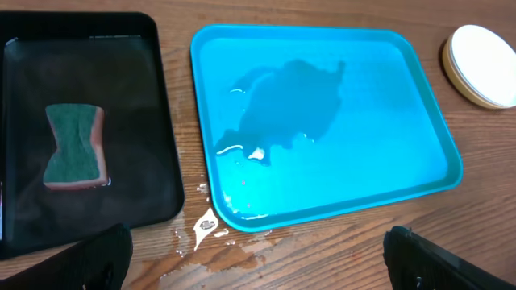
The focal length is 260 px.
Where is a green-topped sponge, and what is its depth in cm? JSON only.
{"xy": [76, 171], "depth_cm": 27.2}
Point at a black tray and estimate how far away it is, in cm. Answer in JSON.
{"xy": [81, 57], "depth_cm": 33.8}
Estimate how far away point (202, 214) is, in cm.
31.8
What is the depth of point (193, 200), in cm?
32.0
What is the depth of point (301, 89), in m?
0.413
